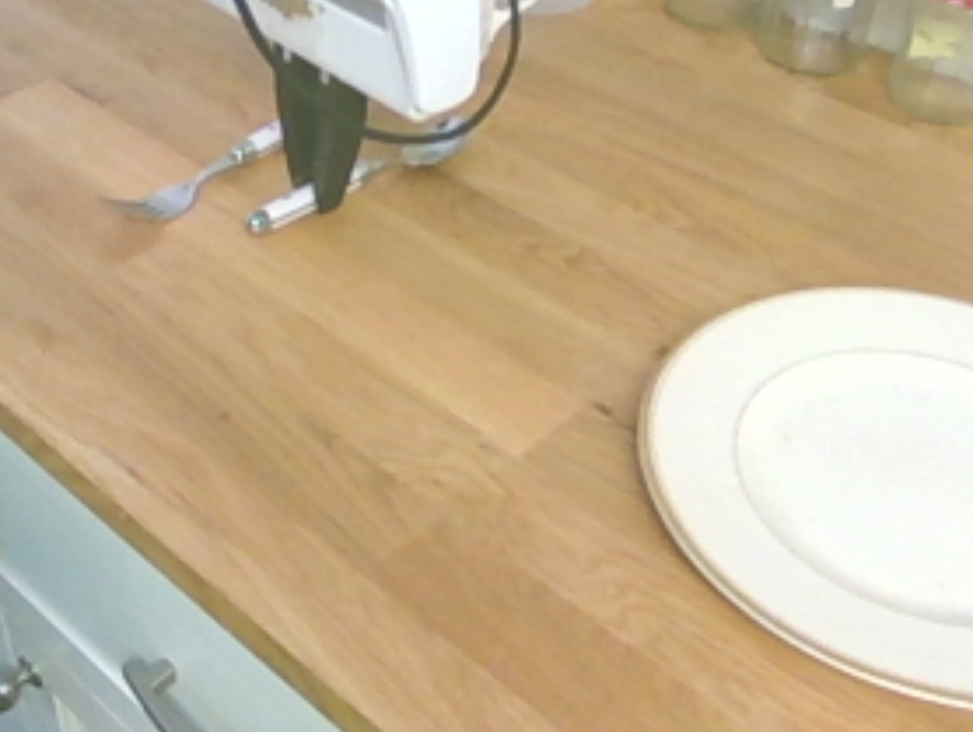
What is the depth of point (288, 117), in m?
0.759
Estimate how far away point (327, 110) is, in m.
0.727
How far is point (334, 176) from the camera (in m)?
0.755
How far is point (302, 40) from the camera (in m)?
0.706
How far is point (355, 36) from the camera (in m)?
0.670
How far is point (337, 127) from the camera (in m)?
0.729
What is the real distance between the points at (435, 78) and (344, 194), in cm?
14.2
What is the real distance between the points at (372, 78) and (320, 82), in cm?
5.7
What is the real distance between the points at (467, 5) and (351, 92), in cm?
9.7
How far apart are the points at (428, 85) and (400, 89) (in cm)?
1.8
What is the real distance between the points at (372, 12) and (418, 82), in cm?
4.4
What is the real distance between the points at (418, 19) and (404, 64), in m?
0.028
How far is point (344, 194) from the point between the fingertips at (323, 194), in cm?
1.6
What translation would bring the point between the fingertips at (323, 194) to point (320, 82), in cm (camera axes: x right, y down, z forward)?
0.0, -5.4, -6.2
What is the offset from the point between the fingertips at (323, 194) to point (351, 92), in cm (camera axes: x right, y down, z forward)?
1.7, -4.7, -6.7
